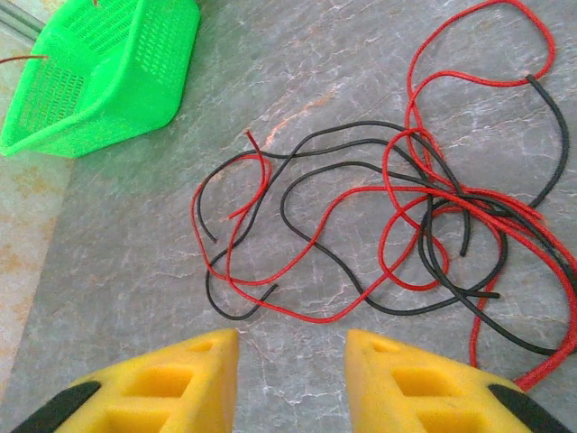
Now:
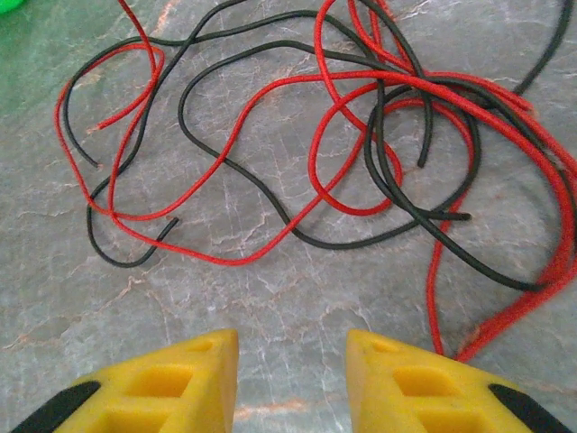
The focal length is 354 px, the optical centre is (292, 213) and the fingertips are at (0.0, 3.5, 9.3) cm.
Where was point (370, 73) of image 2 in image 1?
[422, 189]
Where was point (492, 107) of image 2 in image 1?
[513, 216]
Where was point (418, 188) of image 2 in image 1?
[461, 271]
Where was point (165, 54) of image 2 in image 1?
[271, 163]
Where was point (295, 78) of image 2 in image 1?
[367, 187]
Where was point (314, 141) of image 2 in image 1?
[383, 234]
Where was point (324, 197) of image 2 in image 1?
[388, 275]
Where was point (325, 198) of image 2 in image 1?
[389, 276]
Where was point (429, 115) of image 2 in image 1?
[467, 219]
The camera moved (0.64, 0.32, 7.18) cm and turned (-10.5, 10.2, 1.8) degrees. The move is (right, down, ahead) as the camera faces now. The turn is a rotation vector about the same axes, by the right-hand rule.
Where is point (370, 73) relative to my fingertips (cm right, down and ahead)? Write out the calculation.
Same point in image 1: (422, 189)
Lens distortion: small
Without the rotation = (422, 189) rotated by (10.5, -10.2, -1.8) degrees = (355, 122)
Parallax in y = 122 − 73 = 49 px
Pixels from centre = 122 − 213 = -91 px
Depth = (focal length × move down − pixels from centre × move ahead) ÷ parallax = (354 × 0.32 − (-91) × 7.18) ÷ 49 = (113.28 − (-653.38)) ÷ 49 = 766.66 ÷ 49 = 15.6 cm
Right of the camera = (x − centre x) × depth ÷ focal length = (370 − 292) × 15.6 ÷ 354 = 3.4 cm
Down from the camera = (y − centre y) × depth ÷ focal length = (73 − 213) × 15.6 ÷ 354 = -6.2 cm
Offset = (right, down, depth) − fingertips = (3.4, -6.2, 15.6) − (0.0, 3.5, 9.3) = (3.4, -9.7, 6.3) cm
Between the fingers? no
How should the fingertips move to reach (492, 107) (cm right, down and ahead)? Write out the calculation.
Same point in image 1: (513, 216)
Lens distortion: small
Without the rotation = (513, 216) rotated by (10.5, -10.2, -1.8) degrees = (435, 147)
Parallax in x = 435 − 492 = -57 px
Pixels from centre = 435 − 292 = 143 px
Depth = (focal length × move right − pixels from centre × move ahead) ÷ parallax = (354 × 0.64 − 143 × 7.18) ÷ (-57) = (226.56 − 1026.74) ÷ (-57) = -800.18 ÷ (-57) = 14.0 cm
Right of the camera ≈ 8.0 cm
Down from the camera ≈ -4.3 cm
Offset = (right, down, depth) − fingertips = (8.0, -4.3, 14.0) − (0.0, 3.5, 9.3) = (8.0, -7.8, 4.7) cm
Between the fingers? no
